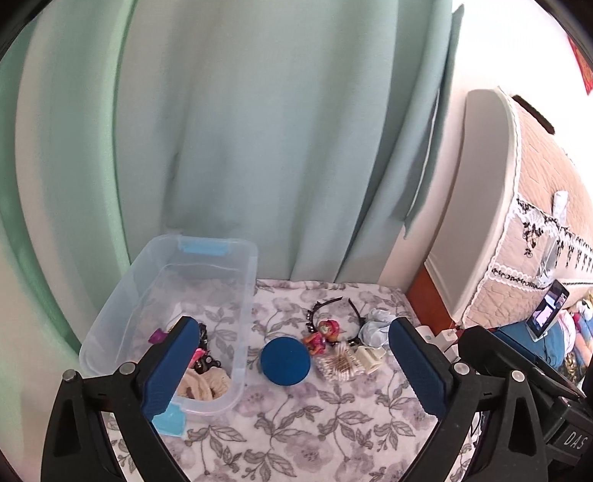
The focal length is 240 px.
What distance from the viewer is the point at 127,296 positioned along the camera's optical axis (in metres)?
0.290

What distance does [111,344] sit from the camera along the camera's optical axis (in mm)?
223

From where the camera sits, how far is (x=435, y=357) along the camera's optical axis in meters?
0.072

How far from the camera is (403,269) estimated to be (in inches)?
23.41

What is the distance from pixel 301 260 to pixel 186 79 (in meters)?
0.433

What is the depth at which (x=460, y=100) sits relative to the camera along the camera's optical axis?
35.8 centimetres

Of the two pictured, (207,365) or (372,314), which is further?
(372,314)

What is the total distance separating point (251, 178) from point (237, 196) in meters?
0.043

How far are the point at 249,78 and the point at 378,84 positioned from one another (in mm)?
203

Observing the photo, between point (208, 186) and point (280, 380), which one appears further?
point (208, 186)

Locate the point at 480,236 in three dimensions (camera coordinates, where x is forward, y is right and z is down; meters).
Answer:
(0.350, 0.351, -0.014)

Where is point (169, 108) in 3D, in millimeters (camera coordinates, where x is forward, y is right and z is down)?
(314, -216, -231)

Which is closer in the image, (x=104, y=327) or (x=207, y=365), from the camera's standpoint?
(x=104, y=327)

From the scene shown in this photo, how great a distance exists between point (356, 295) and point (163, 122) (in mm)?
567

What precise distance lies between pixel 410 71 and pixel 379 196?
260 millimetres

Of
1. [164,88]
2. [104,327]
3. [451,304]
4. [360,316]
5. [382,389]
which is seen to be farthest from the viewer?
[360,316]

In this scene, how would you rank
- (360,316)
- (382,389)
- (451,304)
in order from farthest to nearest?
(360,316)
(451,304)
(382,389)

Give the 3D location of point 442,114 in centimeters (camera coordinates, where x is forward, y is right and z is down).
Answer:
(31.5, 26.0, -22.8)

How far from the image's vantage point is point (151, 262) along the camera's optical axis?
1.229ft

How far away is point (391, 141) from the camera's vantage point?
38.3 cm

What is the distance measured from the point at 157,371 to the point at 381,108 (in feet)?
1.389

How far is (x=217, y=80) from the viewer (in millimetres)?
284

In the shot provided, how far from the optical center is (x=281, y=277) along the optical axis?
0.565 metres
